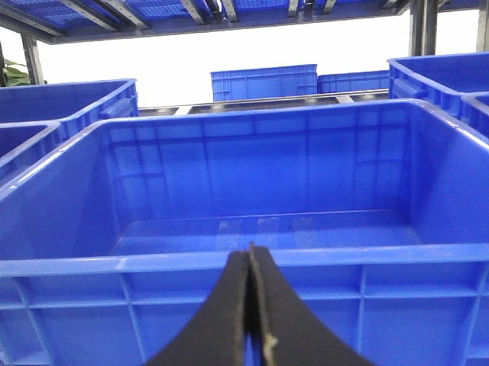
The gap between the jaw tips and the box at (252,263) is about 2 centimeters.
